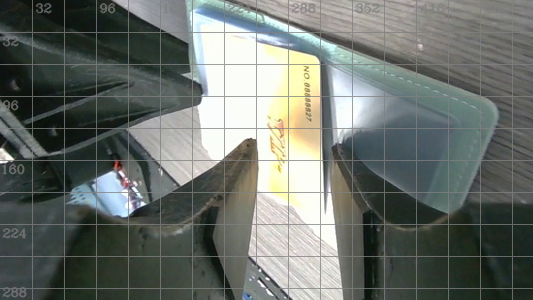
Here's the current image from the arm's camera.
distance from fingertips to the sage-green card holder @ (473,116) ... 7.2 cm
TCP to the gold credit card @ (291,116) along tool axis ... 1.5 cm
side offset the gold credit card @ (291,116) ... Left by 0.1 cm
